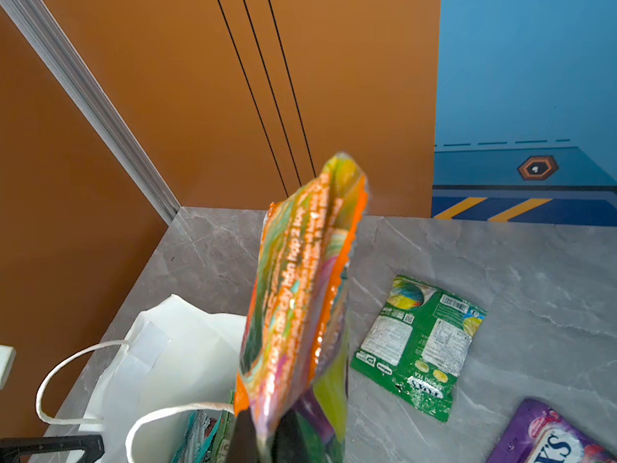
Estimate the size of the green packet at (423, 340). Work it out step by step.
Real size ≈ 15.7 cm
Edges: (397, 395), (448, 292)
Size in pixels = √((448 - 397)² + (395 - 292)²) = 115 px
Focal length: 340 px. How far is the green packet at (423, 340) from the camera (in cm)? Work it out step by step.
Depth = focal length · real size / size in pixels = 340 · 15.7 / 115 = 46.4 cm
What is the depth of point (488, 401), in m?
0.427
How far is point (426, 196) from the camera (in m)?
0.589
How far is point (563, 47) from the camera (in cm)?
37.0
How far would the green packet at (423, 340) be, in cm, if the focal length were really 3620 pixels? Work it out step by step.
Depth = focal length · real size / size in pixels = 3620 · 15.7 / 115 = 494.2 cm
